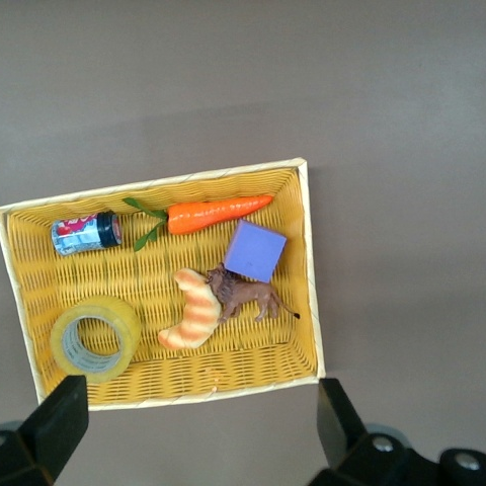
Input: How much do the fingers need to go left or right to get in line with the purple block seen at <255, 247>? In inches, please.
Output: 1.7 inches to the right
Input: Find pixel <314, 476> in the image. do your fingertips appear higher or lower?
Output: higher
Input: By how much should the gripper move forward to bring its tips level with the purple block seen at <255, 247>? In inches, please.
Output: about 12.9 inches
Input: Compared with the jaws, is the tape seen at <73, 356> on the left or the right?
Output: left
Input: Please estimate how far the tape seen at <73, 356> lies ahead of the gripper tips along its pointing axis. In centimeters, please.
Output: about 36.0 centimeters
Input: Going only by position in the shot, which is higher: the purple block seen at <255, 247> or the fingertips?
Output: the purple block seen at <255, 247>
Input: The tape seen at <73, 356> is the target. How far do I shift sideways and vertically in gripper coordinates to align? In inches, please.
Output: 8.0 inches to the left and 5.4 inches down
